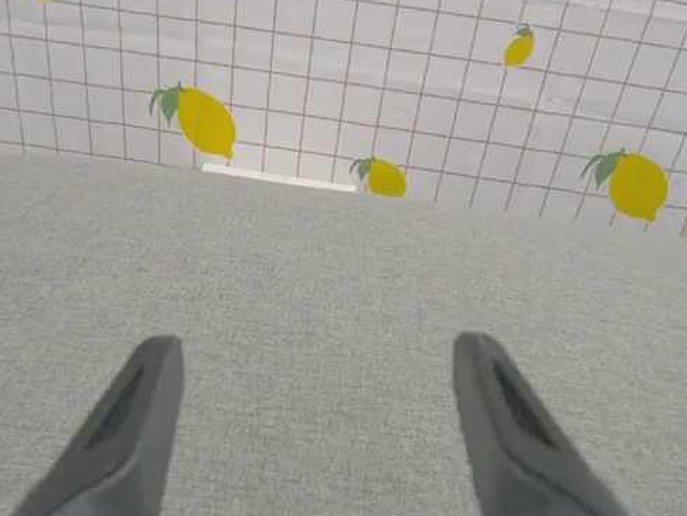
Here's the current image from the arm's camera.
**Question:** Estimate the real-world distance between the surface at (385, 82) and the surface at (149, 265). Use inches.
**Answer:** 24.4

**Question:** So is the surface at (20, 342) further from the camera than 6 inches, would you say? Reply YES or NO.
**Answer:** YES

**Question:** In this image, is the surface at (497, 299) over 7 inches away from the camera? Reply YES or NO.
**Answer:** YES

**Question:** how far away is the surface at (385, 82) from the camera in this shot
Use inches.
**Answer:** 35.7

